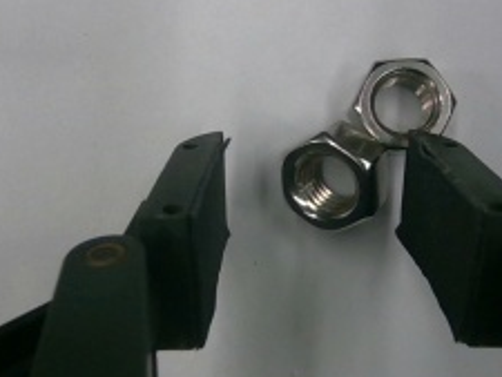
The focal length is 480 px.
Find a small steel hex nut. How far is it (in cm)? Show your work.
Pixel: (333, 208)
Edge pixels: (289, 205), (385, 152)
Apparent size = sqrt((385 - 289)^2 + (205 - 152)^2) = 110 px
Actual size ≈ 2.4 cm
Depth = focal length * actual size / apparent size = 480 * 2.4 / 110 = 10.5 cm
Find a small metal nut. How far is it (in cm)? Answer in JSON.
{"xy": [409, 74], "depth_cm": 11.0}
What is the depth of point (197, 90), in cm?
12.1
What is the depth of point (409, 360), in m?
0.110
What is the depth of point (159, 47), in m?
0.123
